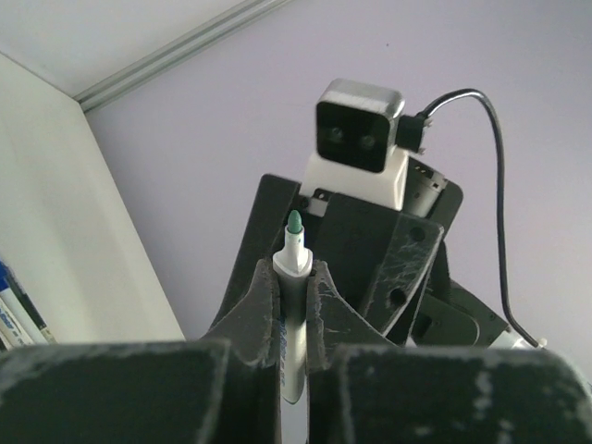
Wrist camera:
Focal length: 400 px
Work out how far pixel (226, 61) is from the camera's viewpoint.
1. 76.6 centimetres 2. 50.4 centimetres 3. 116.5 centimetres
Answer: 1
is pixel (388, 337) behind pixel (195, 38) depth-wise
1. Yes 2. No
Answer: 2
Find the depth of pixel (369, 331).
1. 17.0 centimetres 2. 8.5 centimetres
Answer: 2
